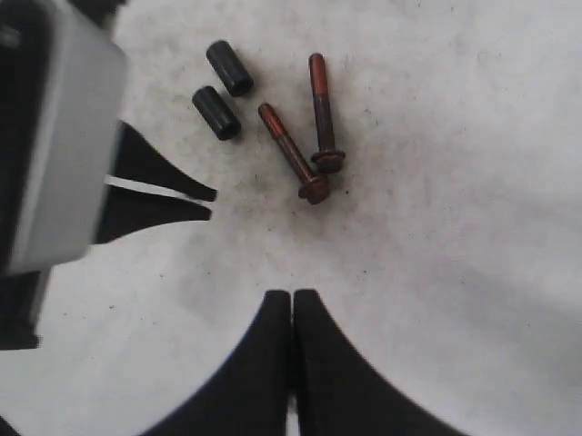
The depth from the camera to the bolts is 10.7 inches.
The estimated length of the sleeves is 1.5 inches.
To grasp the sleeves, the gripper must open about 0.7 inches.
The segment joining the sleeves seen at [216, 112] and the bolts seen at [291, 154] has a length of 2.3 inches.
